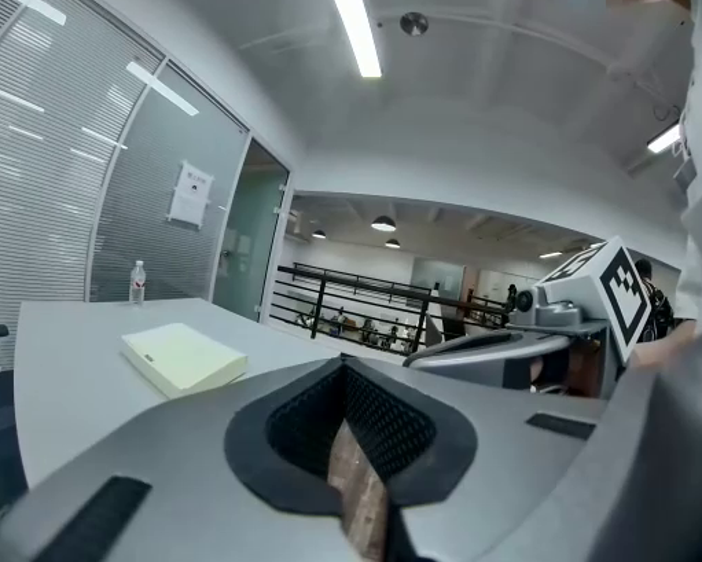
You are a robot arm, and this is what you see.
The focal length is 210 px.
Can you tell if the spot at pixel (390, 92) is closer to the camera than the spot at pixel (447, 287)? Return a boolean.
True
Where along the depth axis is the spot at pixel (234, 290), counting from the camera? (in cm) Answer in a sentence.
The spot at pixel (234, 290) has a depth from the camera of 228 cm.
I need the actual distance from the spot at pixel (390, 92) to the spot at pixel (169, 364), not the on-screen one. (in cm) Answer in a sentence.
A straight line from the spot at pixel (390, 92) to the spot at pixel (169, 364) would be 338 cm long.
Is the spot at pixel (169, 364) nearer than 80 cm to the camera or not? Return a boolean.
True
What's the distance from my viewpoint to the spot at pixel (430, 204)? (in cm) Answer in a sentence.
From the lens, the spot at pixel (430, 204) is about 230 cm away.
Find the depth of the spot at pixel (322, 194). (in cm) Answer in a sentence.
In this image, the depth of the spot at pixel (322, 194) is roughly 271 cm.
